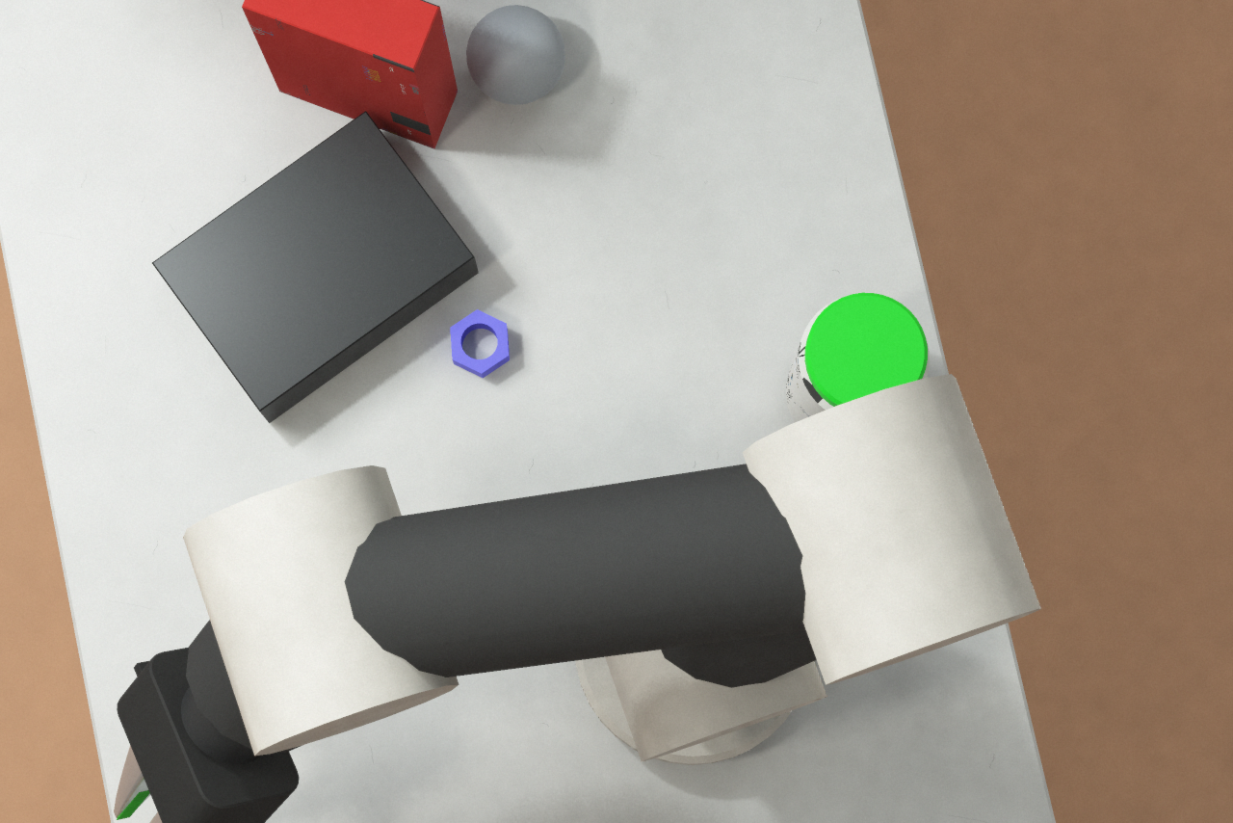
farthest of the nut at pixel (x=472, y=325) and the point at (x=1192, y=216): the point at (x=1192, y=216)
the ball at pixel (x=515, y=55) depth: 5.3 ft
range to the box at pixel (x=317, y=266): 5.3 ft
the point at (x=148, y=544) distance from lens: 5.4 ft
depth to the point at (x=400, y=495): 5.4 ft
the point at (x=955, y=416)-the point at (x=118, y=682) closer to camera: the point at (x=955, y=416)
the nut at pixel (x=472, y=325) ↔ the box at pixel (x=317, y=266) distance: 0.3 ft
